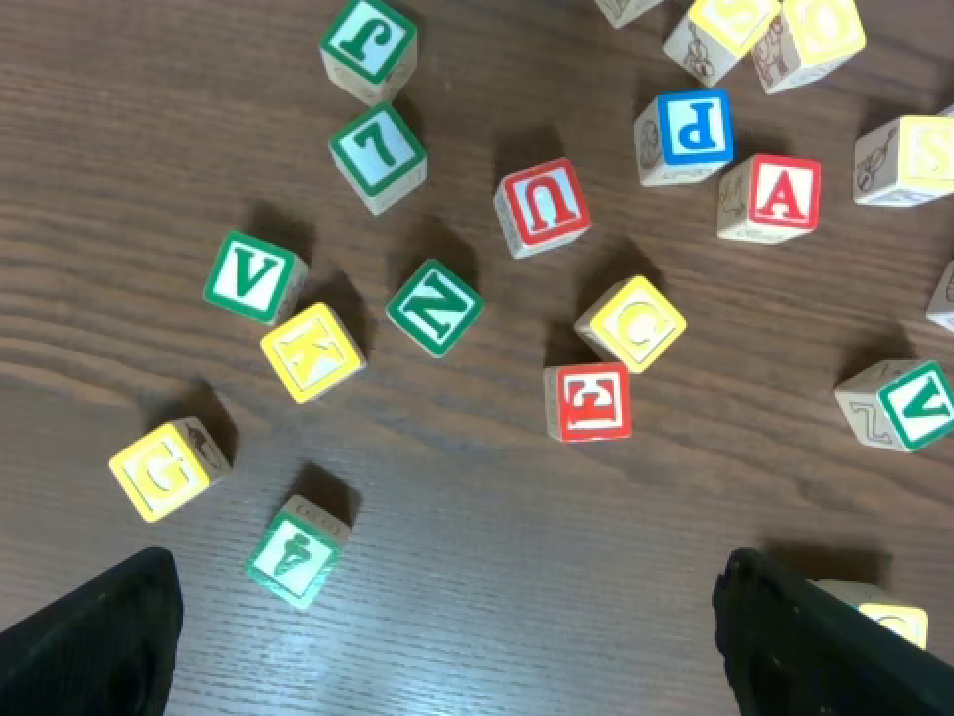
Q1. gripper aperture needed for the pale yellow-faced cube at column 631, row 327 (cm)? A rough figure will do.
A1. The real width of the pale yellow-faced cube at column 631, row 327 is roughly 3 centimeters.

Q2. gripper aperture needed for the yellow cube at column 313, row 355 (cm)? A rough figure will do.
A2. The real width of the yellow cube at column 313, row 355 is roughly 3 centimeters.

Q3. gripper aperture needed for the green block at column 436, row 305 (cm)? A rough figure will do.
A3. The real width of the green block at column 436, row 305 is roughly 3 centimeters.

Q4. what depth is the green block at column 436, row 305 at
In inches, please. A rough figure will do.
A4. The green block at column 436, row 305 sits 10 inches from the camera.

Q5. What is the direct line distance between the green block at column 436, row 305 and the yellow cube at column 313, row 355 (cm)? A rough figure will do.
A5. The vector from the green block at column 436, row 305 to the yellow cube at column 313, row 355 has a length of 5 centimeters.

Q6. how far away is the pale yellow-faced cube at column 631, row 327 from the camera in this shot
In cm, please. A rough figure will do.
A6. Seen from the camera, the pale yellow-faced cube at column 631, row 327 lies at a depth of 26 centimeters.

